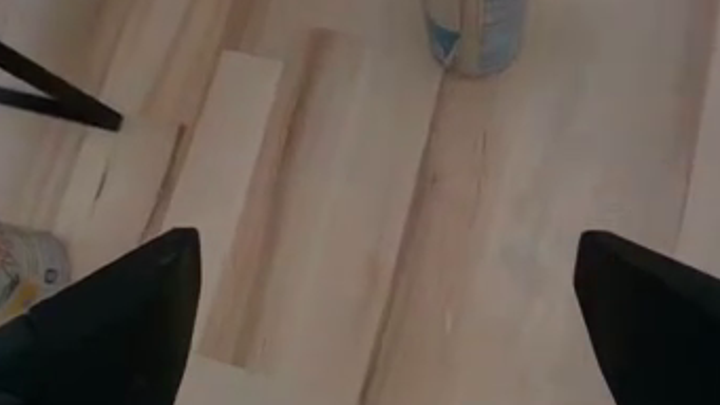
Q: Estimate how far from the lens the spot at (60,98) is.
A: About 352 millimeters
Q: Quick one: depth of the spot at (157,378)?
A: About 88 millimeters
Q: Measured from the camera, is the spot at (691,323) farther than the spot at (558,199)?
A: No
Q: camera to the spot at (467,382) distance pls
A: About 364 millimeters
